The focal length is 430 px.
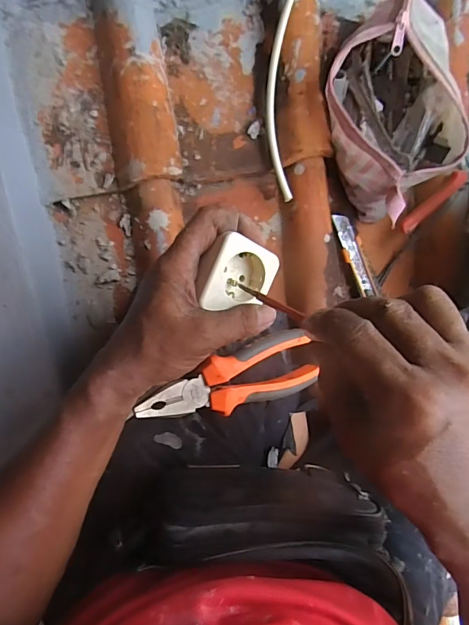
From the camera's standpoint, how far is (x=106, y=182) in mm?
521

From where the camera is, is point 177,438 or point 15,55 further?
point 15,55

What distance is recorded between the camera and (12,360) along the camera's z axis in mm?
458

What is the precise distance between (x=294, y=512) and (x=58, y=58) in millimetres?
525

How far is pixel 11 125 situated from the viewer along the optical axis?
0.48m

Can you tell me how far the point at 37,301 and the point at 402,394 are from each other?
39.1cm

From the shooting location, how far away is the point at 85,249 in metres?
0.53

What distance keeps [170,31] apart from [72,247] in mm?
262

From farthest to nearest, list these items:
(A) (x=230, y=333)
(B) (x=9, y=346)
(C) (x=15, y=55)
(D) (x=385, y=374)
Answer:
(C) (x=15, y=55)
(B) (x=9, y=346)
(A) (x=230, y=333)
(D) (x=385, y=374)

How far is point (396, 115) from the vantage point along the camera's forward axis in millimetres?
536

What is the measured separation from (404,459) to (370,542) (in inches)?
6.01

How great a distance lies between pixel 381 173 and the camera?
0.49 metres

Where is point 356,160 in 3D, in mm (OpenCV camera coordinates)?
(138, -164, 514)

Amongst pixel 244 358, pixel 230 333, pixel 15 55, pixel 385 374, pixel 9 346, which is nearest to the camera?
pixel 385 374

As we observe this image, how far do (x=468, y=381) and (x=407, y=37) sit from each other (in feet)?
1.37

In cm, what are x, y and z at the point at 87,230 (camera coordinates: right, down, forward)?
(-17.7, -9.2, 53.8)

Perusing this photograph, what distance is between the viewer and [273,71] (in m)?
0.52

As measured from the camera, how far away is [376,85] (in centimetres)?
53.8

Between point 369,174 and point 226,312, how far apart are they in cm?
27.9

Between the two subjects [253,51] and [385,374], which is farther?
[253,51]

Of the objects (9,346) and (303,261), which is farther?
(303,261)

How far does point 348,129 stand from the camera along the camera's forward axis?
485mm

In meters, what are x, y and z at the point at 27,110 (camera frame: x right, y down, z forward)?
(-0.225, -0.213, 0.510)
